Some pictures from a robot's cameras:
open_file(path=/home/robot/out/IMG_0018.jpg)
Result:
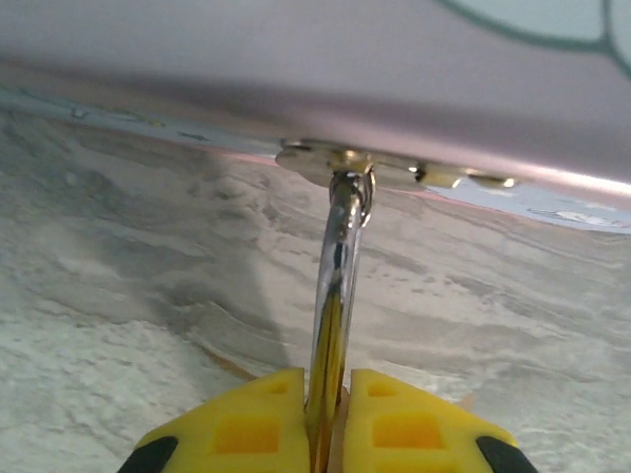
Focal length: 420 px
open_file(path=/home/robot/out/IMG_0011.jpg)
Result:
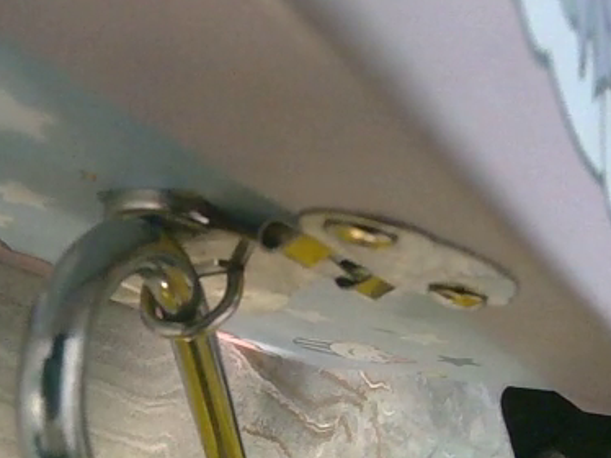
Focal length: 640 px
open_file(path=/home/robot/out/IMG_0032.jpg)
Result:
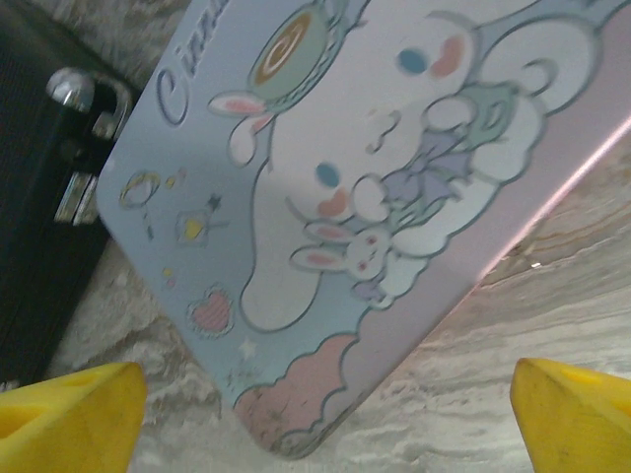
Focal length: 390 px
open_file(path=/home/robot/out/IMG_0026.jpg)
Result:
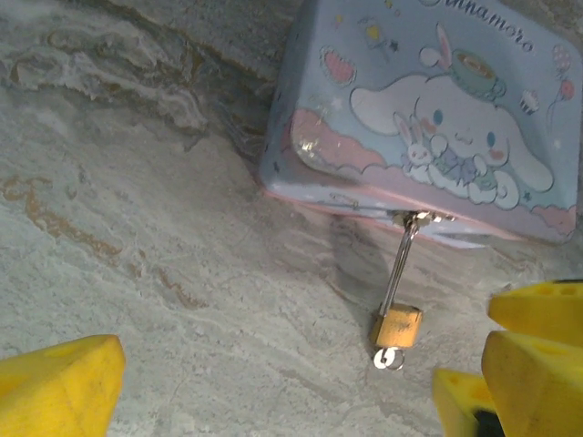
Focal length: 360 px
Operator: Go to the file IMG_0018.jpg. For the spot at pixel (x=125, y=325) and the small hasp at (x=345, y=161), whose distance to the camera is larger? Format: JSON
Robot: {"estimate": "spot at pixel (x=125, y=325)"}
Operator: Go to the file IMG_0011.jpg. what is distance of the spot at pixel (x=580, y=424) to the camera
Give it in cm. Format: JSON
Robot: {"estimate_cm": 13.3}
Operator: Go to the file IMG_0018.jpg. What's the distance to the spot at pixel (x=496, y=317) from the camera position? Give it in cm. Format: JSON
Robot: {"estimate_cm": 11.2}
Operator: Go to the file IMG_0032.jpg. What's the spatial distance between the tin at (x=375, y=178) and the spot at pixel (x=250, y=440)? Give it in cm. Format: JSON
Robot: {"estimate_cm": 17.0}
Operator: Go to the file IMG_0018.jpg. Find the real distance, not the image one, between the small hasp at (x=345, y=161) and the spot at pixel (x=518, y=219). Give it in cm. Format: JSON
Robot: {"estimate_cm": 6.6}
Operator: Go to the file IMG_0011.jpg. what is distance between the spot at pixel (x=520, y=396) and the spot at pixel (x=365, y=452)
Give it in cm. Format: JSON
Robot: {"estimate_cm": 4.3}
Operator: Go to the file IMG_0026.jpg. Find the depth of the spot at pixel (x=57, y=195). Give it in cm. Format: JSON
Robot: {"estimate_cm": 18.2}
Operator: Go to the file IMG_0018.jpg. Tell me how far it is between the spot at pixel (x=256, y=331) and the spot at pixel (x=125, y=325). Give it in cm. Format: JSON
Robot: {"estimate_cm": 3.1}
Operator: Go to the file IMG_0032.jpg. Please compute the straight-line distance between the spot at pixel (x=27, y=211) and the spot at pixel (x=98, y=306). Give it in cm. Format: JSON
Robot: {"estimate_cm": 9.1}
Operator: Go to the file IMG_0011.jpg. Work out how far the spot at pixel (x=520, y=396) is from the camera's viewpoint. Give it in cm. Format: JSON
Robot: {"estimate_cm": 14.4}
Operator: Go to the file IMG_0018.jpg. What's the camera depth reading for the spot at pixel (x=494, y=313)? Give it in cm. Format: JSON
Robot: {"estimate_cm": 11.2}
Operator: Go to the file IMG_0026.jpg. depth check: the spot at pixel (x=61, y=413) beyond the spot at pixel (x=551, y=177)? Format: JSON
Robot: {"estimate": false}
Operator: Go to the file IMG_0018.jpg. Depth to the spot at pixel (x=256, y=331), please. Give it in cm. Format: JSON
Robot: {"estimate_cm": 10.4}
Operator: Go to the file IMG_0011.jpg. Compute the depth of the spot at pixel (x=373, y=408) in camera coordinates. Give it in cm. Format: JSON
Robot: {"estimate_cm": 16.7}
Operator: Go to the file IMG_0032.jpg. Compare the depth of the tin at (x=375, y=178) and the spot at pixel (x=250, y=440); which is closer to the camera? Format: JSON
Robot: {"estimate": "tin at (x=375, y=178)"}
